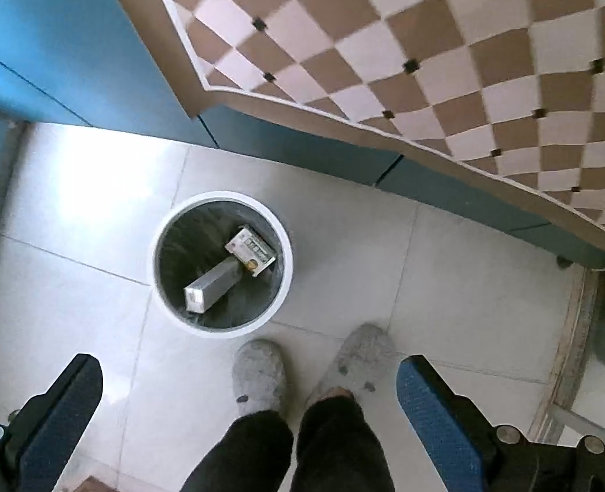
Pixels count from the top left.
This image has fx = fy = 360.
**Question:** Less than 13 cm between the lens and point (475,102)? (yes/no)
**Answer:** no

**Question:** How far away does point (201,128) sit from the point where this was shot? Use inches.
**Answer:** Point (201,128) sits about 26.0 in away.

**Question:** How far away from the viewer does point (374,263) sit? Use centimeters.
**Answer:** Maybe 84.5 cm.

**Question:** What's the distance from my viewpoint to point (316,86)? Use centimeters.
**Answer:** The camera is 30.8 cm from point (316,86).

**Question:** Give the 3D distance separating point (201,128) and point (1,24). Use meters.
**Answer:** Close to 0.437 m.

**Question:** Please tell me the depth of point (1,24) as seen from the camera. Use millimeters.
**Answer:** Roughly 257 mm from the viewpoint.

